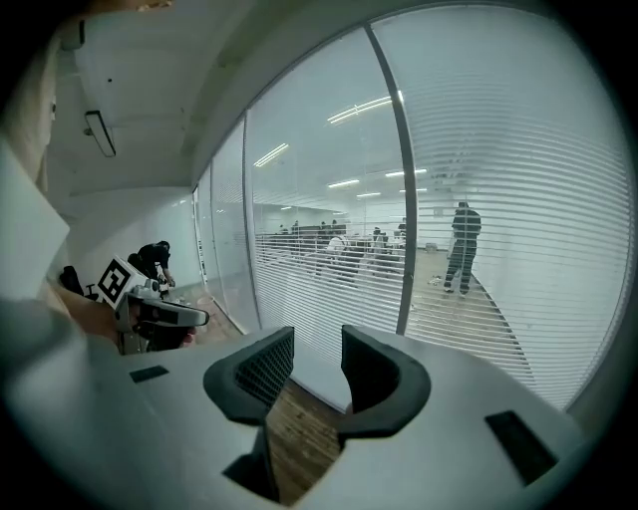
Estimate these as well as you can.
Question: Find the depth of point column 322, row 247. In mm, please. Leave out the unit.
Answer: 711

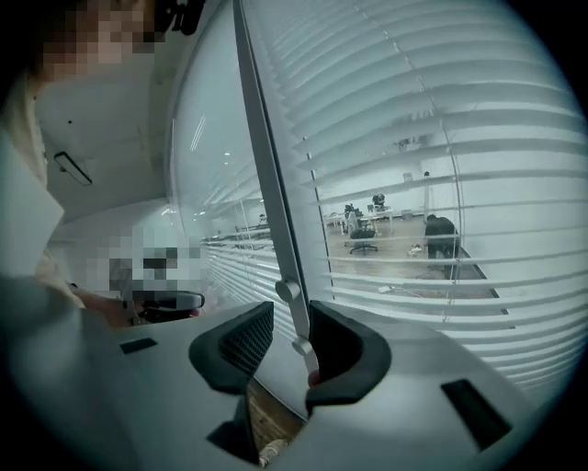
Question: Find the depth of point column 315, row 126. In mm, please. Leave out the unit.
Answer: 123

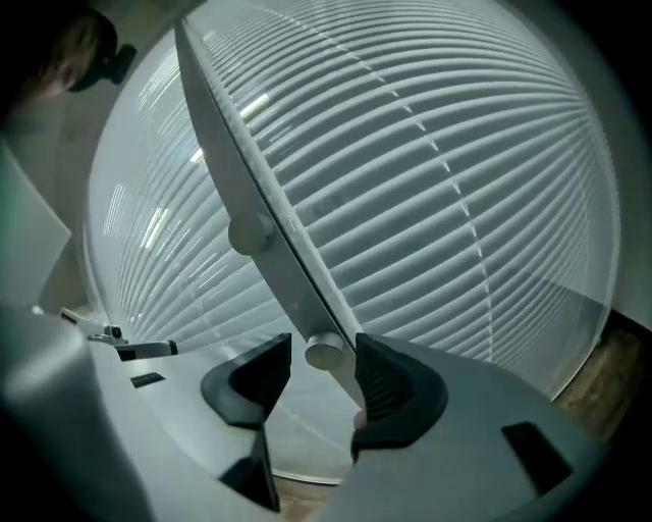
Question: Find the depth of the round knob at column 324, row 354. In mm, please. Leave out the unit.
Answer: 100

